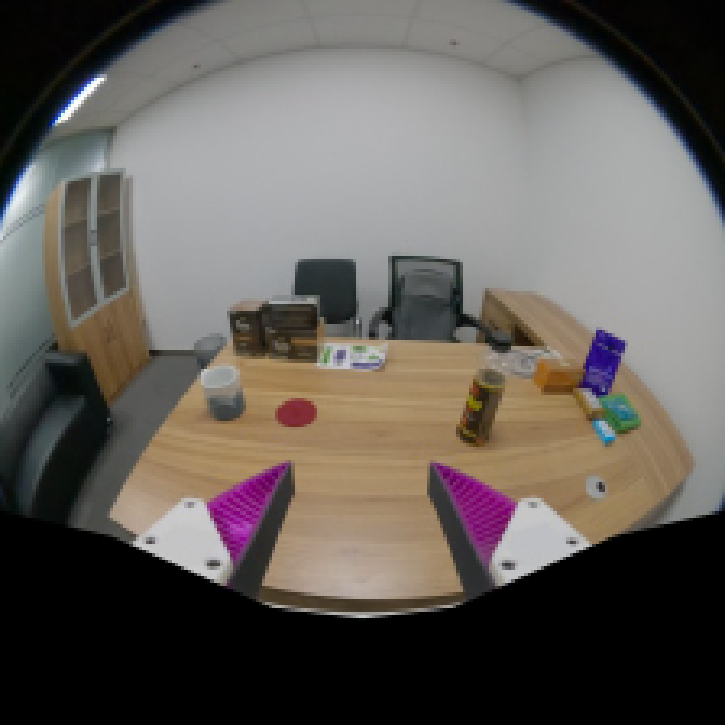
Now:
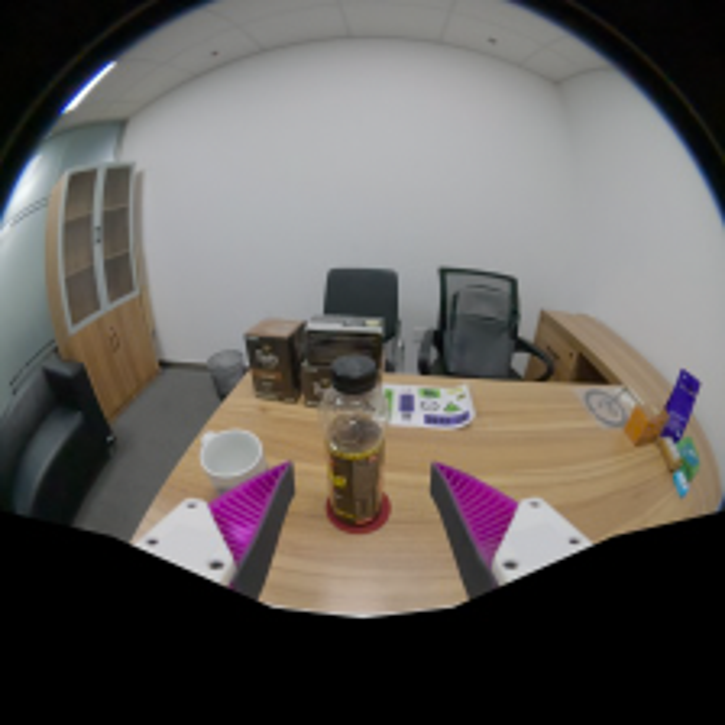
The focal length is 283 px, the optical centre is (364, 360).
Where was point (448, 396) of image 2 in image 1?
[372, 349]
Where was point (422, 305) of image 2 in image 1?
[378, 289]
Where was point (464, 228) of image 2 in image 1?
[416, 219]
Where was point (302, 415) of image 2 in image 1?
[266, 364]
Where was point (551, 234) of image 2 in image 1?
[501, 221]
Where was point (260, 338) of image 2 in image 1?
[238, 312]
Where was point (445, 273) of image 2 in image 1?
[395, 260]
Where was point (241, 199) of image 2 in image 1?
[220, 200]
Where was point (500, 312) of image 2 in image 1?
[441, 291]
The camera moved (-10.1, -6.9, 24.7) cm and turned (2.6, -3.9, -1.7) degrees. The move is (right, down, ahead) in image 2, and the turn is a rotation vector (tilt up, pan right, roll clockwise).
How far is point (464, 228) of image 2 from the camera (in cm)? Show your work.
Match in image 1: (416, 219)
Lens distortion: too large to triangulate
Depth: about 146.6 cm
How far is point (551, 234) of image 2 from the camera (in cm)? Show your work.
Match in image 1: (501, 221)
Lens distortion: too large to triangulate
Depth: about 138.3 cm
